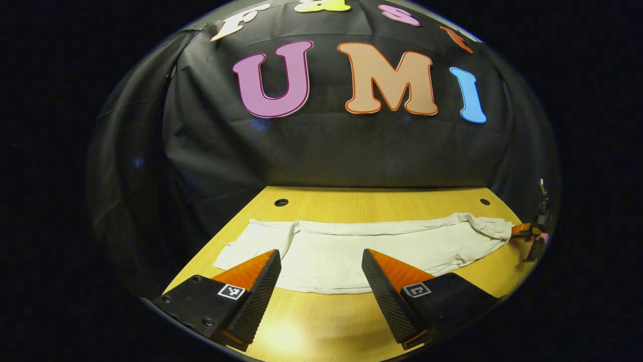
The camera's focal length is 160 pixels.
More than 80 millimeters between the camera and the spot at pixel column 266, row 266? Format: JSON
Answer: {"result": true}
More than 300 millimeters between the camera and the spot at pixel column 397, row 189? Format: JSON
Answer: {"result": true}
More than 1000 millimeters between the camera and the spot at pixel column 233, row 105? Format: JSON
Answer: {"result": false}
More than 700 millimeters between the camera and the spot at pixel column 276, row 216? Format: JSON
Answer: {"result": false}
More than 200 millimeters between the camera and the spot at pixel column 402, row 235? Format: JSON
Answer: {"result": true}
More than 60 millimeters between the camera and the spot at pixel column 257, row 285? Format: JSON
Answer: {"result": true}
